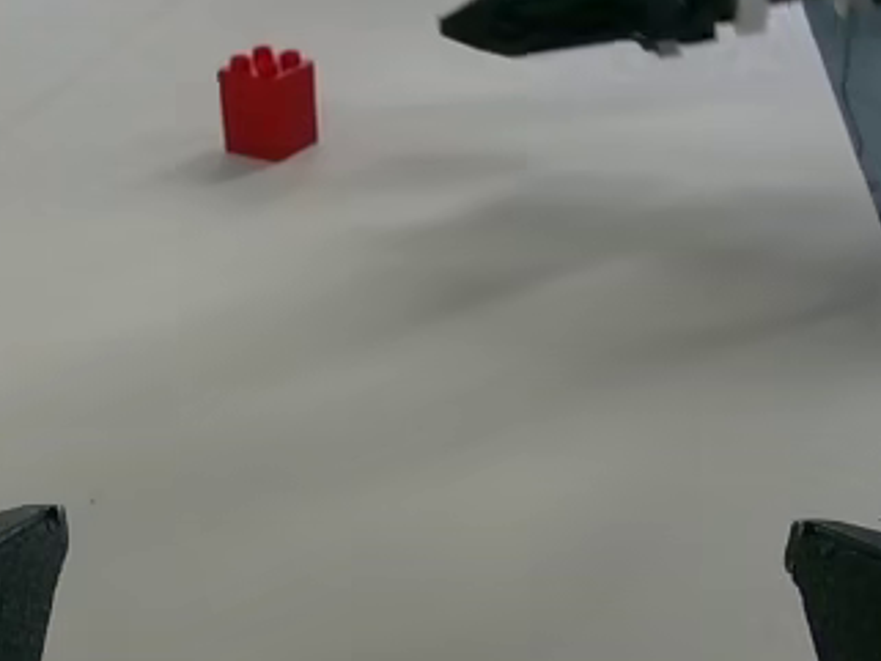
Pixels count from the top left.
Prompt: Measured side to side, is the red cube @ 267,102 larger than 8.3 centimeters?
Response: No.

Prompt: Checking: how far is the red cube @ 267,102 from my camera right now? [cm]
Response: About 46.6 centimeters.

